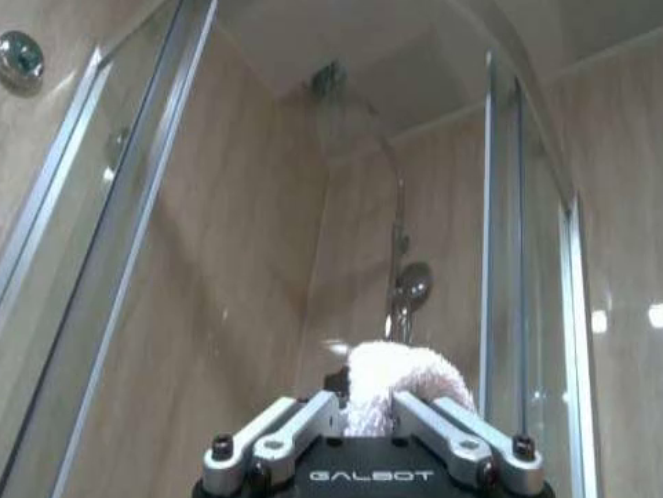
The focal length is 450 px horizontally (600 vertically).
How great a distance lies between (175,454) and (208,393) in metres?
0.14

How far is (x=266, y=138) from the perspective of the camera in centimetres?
144.1

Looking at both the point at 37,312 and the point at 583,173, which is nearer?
the point at 37,312

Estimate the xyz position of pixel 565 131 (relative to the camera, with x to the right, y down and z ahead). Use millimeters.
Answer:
(616, -232, 1165)

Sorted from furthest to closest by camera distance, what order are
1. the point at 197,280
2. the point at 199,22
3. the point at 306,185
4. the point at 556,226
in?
1. the point at 306,185
2. the point at 197,280
3. the point at 556,226
4. the point at 199,22

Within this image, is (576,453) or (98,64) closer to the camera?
(576,453)

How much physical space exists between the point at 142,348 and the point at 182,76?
0.54 meters

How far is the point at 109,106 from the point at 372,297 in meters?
0.79

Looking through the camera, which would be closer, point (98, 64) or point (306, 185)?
point (98, 64)

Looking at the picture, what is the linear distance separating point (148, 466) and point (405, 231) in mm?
834

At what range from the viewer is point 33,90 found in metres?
0.95

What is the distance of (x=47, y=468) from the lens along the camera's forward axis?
1.780 feet

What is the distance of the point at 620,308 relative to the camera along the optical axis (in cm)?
94.5

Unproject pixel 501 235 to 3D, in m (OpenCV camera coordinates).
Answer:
(0.263, -0.017, 0.690)

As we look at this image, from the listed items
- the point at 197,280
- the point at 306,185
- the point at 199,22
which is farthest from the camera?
the point at 306,185

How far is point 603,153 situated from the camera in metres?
1.09

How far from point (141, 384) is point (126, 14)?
696 mm

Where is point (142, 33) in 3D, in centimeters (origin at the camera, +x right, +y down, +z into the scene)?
(-40.8, -34.9, 96.1)

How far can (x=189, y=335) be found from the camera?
1167 mm

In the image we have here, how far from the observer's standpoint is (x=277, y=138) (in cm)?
147.2

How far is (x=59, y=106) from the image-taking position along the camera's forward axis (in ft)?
3.25

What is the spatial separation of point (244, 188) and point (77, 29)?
522 mm

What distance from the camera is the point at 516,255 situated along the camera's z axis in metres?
0.69
